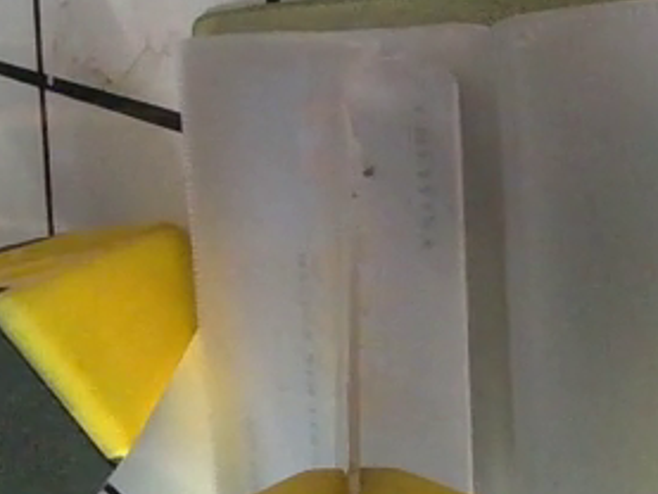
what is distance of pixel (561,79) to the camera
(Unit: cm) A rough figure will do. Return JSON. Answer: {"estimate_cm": 9}
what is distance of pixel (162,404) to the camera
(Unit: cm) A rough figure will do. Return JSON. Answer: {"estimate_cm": 21}
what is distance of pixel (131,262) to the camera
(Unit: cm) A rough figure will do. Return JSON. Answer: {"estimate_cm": 17}
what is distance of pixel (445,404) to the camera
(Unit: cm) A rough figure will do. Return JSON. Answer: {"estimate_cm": 11}
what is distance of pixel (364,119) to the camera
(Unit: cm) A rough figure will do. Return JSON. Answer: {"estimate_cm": 12}
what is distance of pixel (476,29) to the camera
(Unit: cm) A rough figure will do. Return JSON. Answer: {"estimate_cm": 10}
